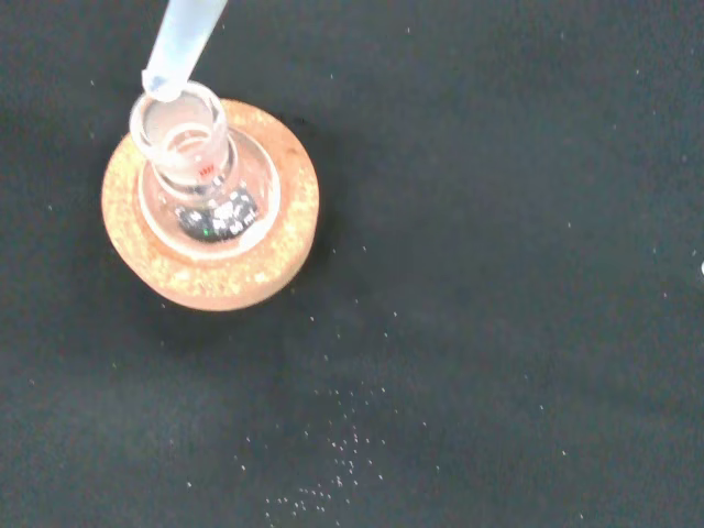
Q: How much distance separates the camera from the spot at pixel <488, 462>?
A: 266 millimeters
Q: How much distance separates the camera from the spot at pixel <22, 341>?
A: 257 millimeters
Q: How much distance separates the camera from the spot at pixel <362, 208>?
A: 285 millimeters
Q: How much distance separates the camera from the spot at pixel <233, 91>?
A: 290 millimeters
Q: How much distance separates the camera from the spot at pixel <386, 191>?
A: 288 millimeters
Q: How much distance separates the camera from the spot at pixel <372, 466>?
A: 261 millimeters
